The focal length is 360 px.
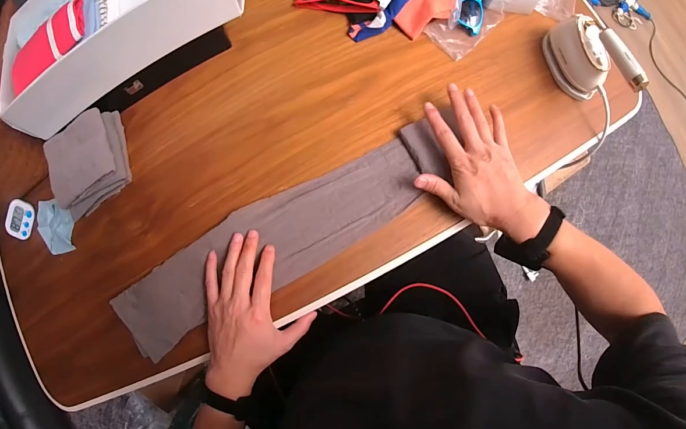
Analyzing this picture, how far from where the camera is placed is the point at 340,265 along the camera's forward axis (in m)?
0.459

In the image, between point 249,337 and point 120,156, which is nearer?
point 249,337

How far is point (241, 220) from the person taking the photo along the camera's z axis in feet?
1.526

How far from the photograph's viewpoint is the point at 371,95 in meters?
0.489

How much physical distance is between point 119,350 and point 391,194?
0.470 meters

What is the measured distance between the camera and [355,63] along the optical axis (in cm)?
49.1

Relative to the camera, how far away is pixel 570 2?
1.636ft

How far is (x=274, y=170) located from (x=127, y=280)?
273 millimetres

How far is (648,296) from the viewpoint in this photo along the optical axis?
305mm

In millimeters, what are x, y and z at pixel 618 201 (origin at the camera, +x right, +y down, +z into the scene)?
(1094, -28, 1120)

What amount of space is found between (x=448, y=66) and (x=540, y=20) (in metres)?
0.221

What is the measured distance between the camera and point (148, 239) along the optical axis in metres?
0.460

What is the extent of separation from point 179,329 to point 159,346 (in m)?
0.046

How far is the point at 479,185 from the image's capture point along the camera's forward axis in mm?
408

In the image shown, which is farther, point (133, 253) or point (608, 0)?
point (608, 0)

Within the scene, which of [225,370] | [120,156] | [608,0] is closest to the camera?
[225,370]

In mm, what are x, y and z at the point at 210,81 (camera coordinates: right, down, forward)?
(-207, -195, 491)

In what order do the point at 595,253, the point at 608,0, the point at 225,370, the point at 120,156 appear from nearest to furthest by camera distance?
the point at 595,253 < the point at 225,370 < the point at 120,156 < the point at 608,0

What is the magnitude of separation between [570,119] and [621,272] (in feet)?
0.905

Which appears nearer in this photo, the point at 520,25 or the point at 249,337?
the point at 249,337

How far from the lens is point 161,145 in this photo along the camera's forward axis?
0.484 metres

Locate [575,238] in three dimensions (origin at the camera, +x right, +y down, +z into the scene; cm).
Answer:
(27.1, 3.4, 35.6)

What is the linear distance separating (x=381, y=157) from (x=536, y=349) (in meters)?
1.029
